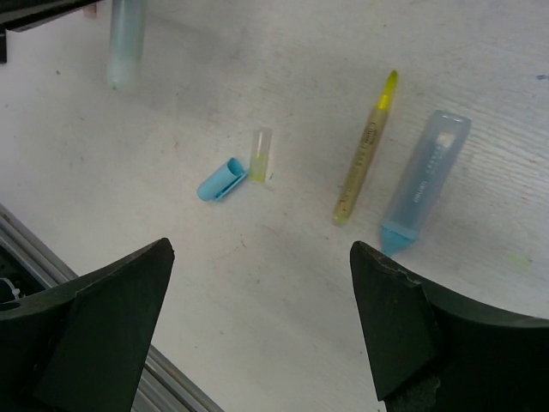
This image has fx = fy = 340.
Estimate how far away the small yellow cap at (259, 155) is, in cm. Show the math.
Physical span ~ 4.3 cm
Opposite edges: (255, 180), (264, 127)
Span in the image = sqrt((264 - 255)**2 + (180 - 127)**2) = 54 px
Distance from the camera = focal length * physical span / span in the image = 340 * 4.3 / 54 = 27.1 cm
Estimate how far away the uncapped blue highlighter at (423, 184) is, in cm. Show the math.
Physical span ~ 2.4 cm
Opposite edges: (402, 174), (439, 192)
Span in the image = sqrt((439 - 402)**2 + (192 - 174)**2) = 41 px
Distance from the camera = focal length * physical span / span in the image = 340 * 2.4 / 41 = 19.9 cm
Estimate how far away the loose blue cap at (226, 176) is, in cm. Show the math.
Physical span ~ 4.3 cm
Opposite edges: (202, 199), (241, 164)
Span in the image = sqrt((241 - 202)**2 + (199 - 164)**2) = 52 px
Distance from the camera = focal length * physical span / span in the image = 340 * 4.3 / 52 = 28.1 cm
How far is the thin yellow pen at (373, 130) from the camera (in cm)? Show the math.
Physical span ~ 10.7 cm
Opposite edges: (338, 224), (396, 70)
Span in the image = sqrt((396 - 338)**2 + (224 - 70)**2) = 165 px
Distance from the camera = focal length * physical span / span in the image = 340 * 10.7 / 165 = 22.0 cm
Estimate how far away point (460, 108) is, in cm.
20.3
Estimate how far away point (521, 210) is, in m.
0.193
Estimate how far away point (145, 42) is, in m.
0.316
